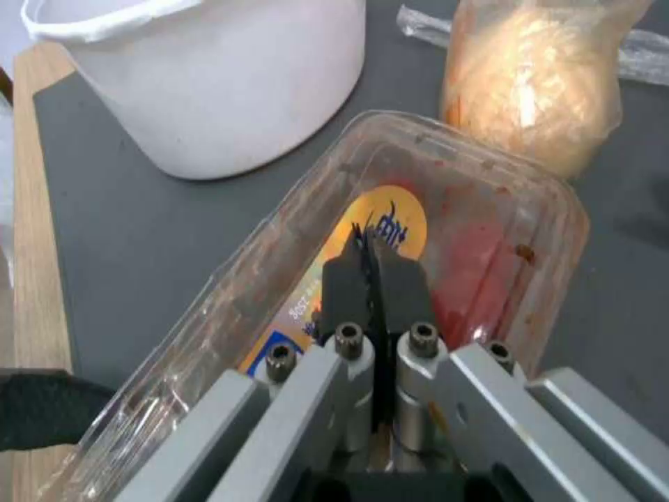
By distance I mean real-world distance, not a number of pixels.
[INFO] distance the point at (535, 357) to the point at (20, 301): 0.288 meters
[INFO] nearer to lens (the point at (45, 291) / the point at (535, 357)): the point at (535, 357)
[INFO] distance the point at (45, 291) to the point at (502, 83): 0.272 meters
[INFO] viewer distance to the point at (502, 83): 0.146 meters
[INFO] deeper object, the point at (20, 301) vs the point at (33, 429): the point at (20, 301)
[INFO] the point at (290, 51) z-depth: 0.184 meters
[INFO] the point at (190, 252) / the point at (33, 429) distance: 0.089 meters
